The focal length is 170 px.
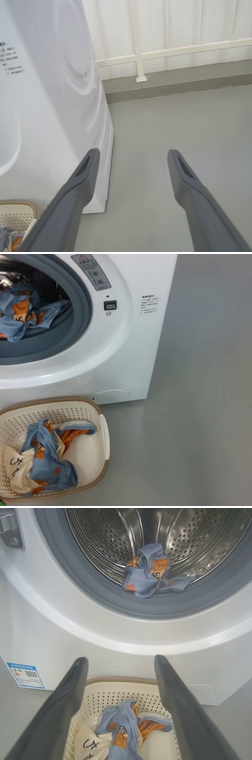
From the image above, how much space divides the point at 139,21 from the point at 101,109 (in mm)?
670

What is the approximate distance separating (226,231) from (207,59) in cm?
131.2

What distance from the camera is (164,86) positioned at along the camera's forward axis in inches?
40.74

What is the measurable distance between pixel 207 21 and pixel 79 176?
1185mm

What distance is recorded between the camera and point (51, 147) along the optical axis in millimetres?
347

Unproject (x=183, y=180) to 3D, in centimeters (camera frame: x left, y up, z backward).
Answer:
(-2.7, -2.5, -7.9)

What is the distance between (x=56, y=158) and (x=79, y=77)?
0.206 m

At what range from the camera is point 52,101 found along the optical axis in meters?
0.294

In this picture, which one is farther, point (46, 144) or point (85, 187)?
point (46, 144)

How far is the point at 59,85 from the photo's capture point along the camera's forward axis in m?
0.326

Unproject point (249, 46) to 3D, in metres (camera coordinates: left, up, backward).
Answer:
(-0.737, 0.477, -0.992)

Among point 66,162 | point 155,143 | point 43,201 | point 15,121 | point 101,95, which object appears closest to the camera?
point 15,121

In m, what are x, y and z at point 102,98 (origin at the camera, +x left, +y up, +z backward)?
(0.090, 0.107, -0.673)

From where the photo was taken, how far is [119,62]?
1.045m

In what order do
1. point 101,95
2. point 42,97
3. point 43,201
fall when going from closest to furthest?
point 42,97 → point 43,201 → point 101,95

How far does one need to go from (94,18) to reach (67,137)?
2.949ft

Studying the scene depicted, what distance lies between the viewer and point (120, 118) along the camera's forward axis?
0.941m

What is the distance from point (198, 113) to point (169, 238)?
23.35 inches

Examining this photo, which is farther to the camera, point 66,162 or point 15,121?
point 66,162

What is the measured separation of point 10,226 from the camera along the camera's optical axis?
0.500 metres

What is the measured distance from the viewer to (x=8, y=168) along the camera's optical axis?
386 mm

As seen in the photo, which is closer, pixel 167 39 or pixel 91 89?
pixel 91 89

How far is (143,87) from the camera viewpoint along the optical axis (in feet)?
3.438
